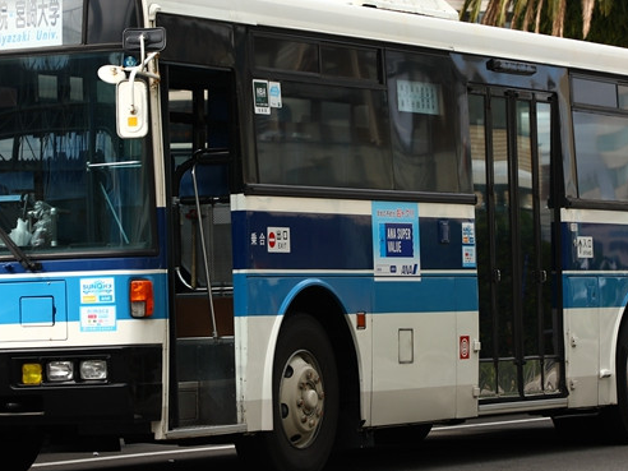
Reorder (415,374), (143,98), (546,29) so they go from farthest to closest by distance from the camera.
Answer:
(546,29), (415,374), (143,98)

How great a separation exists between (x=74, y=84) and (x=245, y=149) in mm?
1343

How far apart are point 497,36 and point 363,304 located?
122 inches

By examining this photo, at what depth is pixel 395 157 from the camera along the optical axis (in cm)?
1523

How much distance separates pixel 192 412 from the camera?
1311 centimetres

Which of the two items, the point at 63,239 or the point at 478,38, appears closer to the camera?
the point at 63,239

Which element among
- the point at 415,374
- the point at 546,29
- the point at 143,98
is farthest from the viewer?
the point at 546,29

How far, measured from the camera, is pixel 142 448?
62.5 feet

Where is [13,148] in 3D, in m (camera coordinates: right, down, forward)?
(-1.77, -0.51, 12.82)

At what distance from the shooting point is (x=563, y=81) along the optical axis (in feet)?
58.1

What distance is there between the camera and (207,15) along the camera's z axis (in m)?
13.4

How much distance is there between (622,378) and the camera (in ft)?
59.6

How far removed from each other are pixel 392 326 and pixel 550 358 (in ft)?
8.11

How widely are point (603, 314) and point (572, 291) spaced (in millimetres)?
617

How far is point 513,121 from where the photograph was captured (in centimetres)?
1694

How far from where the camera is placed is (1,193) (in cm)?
1289

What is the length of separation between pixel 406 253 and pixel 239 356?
2.25 m

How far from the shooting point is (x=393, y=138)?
1522 cm

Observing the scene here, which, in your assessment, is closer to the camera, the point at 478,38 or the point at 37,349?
the point at 37,349

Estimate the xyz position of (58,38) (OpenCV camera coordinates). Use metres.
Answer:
(-1.51, -1.16, 12.87)

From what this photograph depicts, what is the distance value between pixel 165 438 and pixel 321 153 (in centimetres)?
253

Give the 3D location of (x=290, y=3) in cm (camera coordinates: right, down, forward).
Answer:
(-16, -153, 1433)
